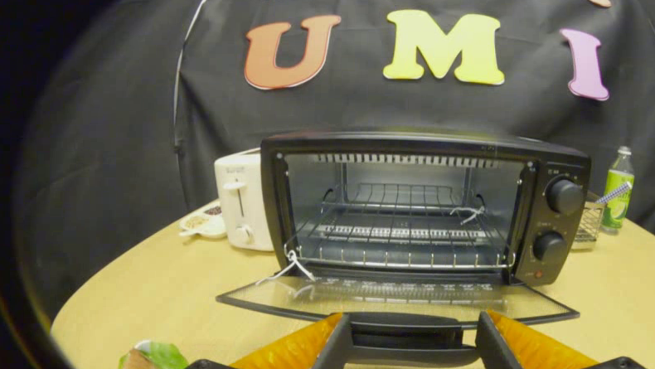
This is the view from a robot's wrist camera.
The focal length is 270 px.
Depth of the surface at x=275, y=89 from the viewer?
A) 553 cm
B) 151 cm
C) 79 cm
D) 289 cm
C) 79 cm
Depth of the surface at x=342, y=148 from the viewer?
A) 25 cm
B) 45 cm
A) 25 cm
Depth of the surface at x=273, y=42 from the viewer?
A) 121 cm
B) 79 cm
B) 79 cm
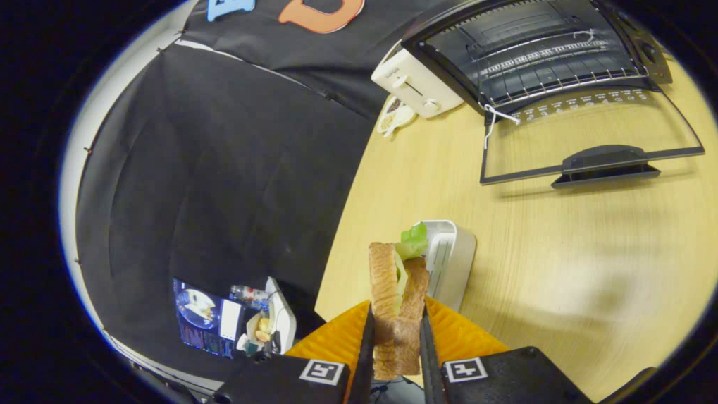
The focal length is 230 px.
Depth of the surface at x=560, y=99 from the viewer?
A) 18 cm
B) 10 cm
A) 18 cm
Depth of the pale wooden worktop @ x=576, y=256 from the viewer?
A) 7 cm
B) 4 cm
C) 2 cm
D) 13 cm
D) 13 cm
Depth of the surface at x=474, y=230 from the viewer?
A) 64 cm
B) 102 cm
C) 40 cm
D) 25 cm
D) 25 cm
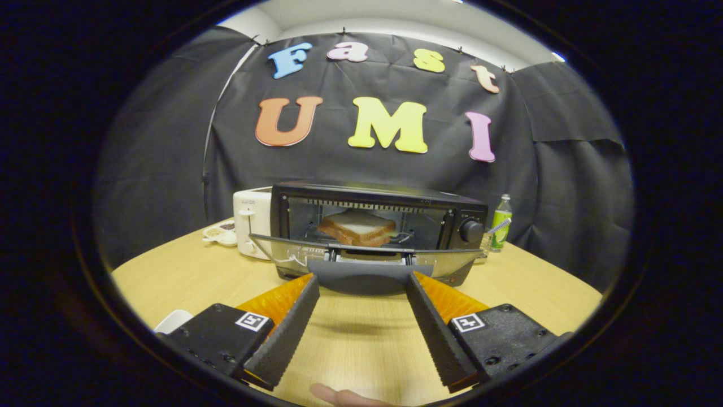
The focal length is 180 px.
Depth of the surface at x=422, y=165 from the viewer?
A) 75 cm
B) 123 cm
A) 75 cm
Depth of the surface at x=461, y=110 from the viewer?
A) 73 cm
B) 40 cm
A) 73 cm
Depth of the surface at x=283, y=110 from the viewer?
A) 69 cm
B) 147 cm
A) 69 cm
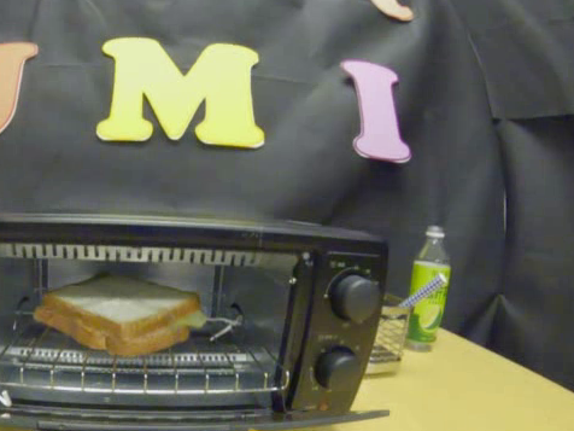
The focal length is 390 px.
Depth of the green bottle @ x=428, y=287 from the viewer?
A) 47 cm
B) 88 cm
A) 47 cm
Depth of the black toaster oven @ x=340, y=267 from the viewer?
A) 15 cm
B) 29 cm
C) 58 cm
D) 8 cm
B) 29 cm
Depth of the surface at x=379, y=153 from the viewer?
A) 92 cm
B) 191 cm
A) 92 cm
